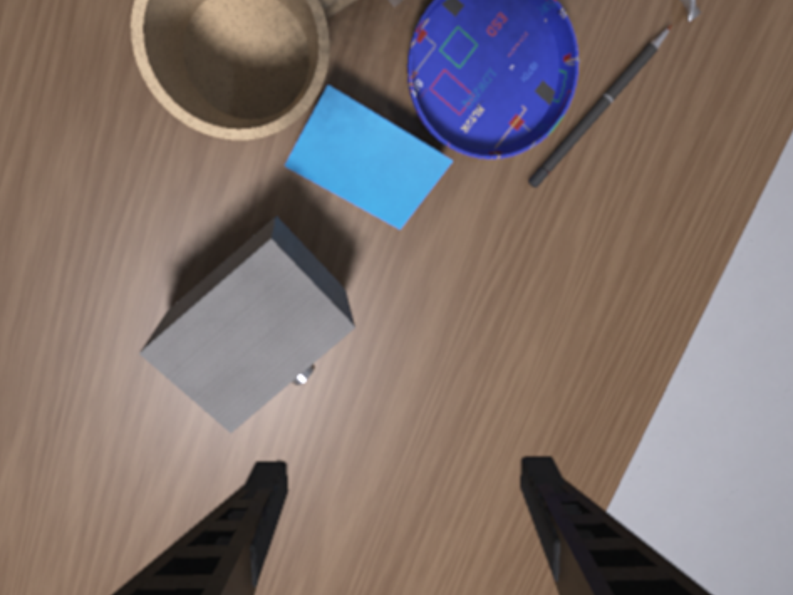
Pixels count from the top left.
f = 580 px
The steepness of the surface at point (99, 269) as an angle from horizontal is 0 degrees.
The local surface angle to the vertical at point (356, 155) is 62 degrees.
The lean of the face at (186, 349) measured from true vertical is 90 degrees.
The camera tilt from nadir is 20 degrees.
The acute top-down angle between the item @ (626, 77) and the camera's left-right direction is 49 degrees.
